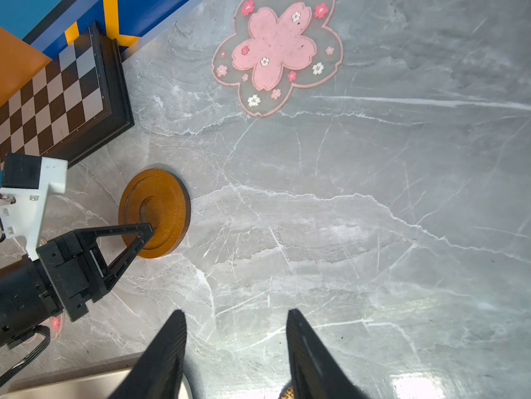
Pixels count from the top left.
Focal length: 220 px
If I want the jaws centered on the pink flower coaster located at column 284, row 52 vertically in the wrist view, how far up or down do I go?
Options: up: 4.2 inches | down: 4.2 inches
up: 4.2 inches

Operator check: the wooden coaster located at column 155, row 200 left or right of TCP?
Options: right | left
left

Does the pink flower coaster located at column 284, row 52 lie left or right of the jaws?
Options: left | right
right

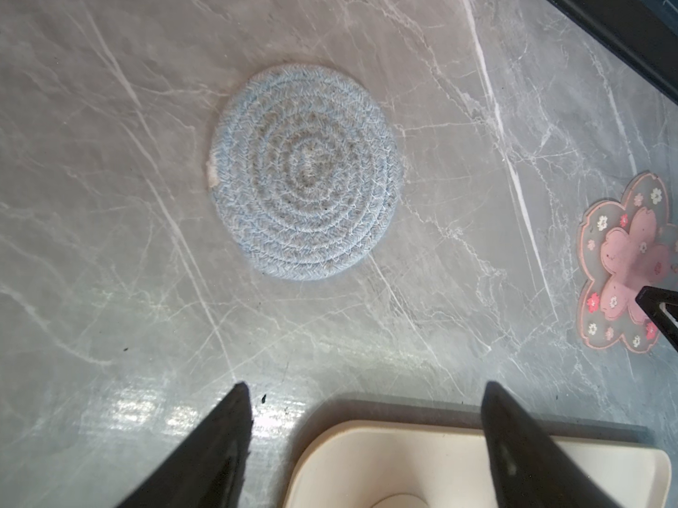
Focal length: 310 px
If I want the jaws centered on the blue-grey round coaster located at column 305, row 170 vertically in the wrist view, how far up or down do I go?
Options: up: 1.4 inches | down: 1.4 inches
up: 1.4 inches

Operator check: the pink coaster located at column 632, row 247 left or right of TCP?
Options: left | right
right

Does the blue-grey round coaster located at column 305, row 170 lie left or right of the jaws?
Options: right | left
left

